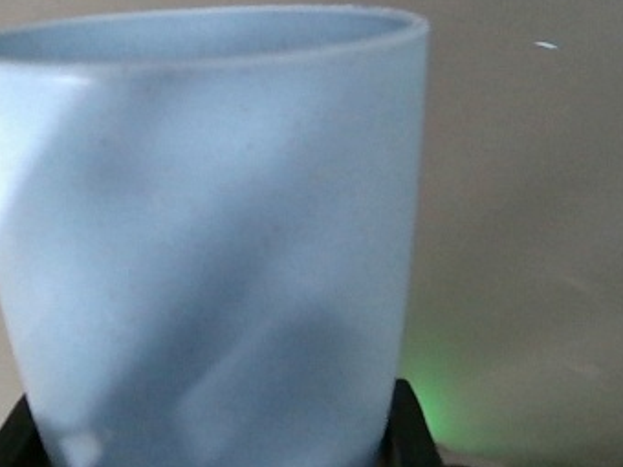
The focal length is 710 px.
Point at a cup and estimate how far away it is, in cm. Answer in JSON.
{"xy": [195, 176], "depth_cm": 8.6}
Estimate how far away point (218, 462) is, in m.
0.11
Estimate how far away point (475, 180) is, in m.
0.62
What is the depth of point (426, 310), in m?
0.74
